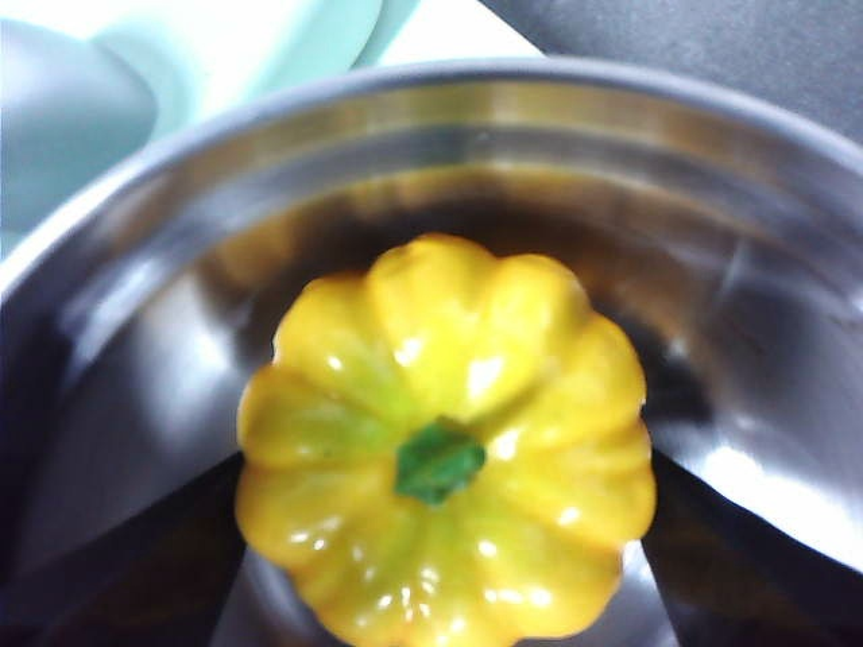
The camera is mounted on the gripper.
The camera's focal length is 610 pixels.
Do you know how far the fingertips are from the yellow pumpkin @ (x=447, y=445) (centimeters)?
about 2.8 cm
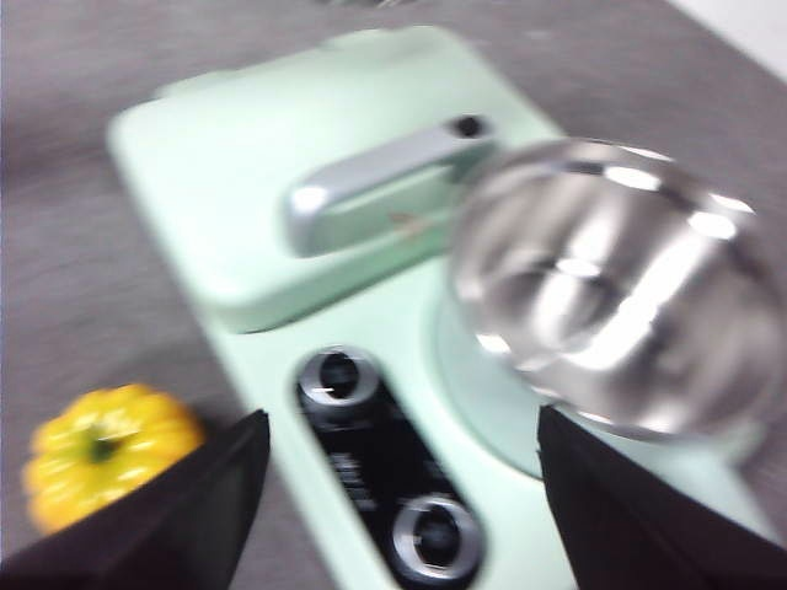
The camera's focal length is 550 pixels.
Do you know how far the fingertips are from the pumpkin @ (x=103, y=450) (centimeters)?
about 21.1 cm
